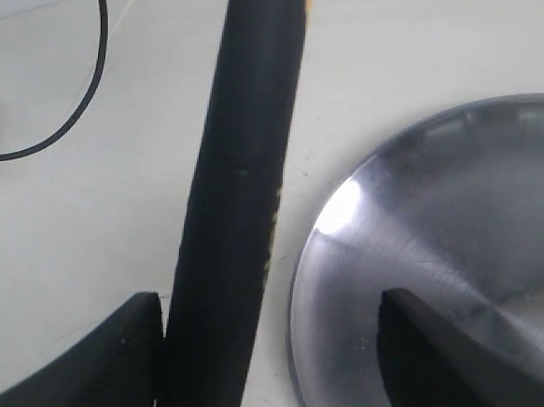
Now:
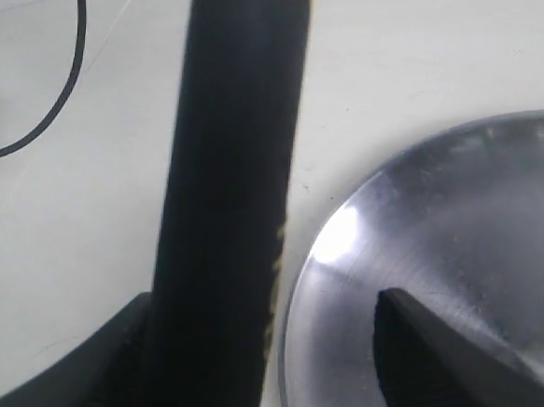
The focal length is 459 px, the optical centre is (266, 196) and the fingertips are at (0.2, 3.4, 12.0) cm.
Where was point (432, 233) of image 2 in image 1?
[421, 209]
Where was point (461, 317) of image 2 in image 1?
[447, 280]
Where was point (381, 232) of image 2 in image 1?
[376, 209]
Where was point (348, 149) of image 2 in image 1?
[343, 138]
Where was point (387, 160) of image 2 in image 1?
[380, 145]
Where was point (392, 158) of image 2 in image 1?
[384, 143]
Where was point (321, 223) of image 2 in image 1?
[321, 205]
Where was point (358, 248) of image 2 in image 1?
[358, 221]
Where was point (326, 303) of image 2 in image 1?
[328, 271]
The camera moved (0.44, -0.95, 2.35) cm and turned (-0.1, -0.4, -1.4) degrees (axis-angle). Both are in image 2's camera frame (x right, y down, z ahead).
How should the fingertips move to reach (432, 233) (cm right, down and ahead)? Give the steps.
Match in image 1: (421, 209)
Lens distortion: small
With the camera's turn undone = (421, 209) rotated by (0.1, 0.4, 1.4) degrees = (424, 212)
Shift in y = 212 - 233 = -21 px
Pixels from centre = 212 - 196 = 16 px
Depth = (focal length * move down - pixels from centre * move ahead) / shift = (459 * (-0.95) - 16 * 2.35) / (-21) = (-436.05 - 37.6) / (-21) = -473.65 / (-21) = 22.6 cm
Right of the camera = (x - centre x) * depth / focal length = (432 - 266) * 22.6 / 459 = 8.2 cm
Down from the camera = (y - centre y) * depth / focal length = (233 - 196) * 22.6 / 459 = 1.8 cm
Offset = (right, down, depth) - fingertips = (8.2, 1.8, 22.6) - (0.2, 3.4, 12.0) = (8.0, -1.6, 10.6) cm
If I closed now, would that point be between the fingertips? no
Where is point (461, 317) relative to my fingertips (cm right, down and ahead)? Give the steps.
Match in image 1: (447, 280)
Lens distortion: small
With the camera's turn undone = (447, 280) rotated by (0.1, 0.4, 1.4) degrees = (449, 284)
Shift in y = 284 - 317 = -33 px
Pixels from centre = 284 - 196 = 88 px
Depth = (focal length * move down - pixels from centre * move ahead) / shift = (459 * (-0.95) - 88 * 2.35) / (-33) = (-436.05 - 206.8) / (-33) = -642.85 / (-33) = 19.5 cm
Right of the camera = (x - centre x) * depth / focal length = (461 - 266) * 19.5 / 459 = 8.3 cm
Down from the camera = (y - centre y) * depth / focal length = (317 - 196) * 19.5 / 459 = 5.1 cm
Offset = (right, down, depth) - fingertips = (8.3, 5.1, 19.5) - (0.2, 3.4, 12.0) = (8.1, 1.7, 7.5) cm
If I closed now, would that point be between the fingertips? no
